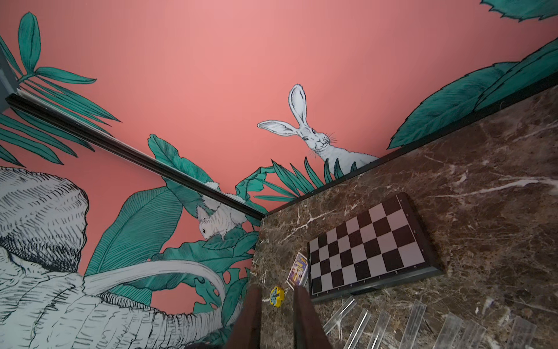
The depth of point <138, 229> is 27.4 in.
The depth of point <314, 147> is 22.2 in.
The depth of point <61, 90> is 23.5 in.
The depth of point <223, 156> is 27.0 in.
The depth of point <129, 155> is 29.5 in.
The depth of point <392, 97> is 16.0 in.
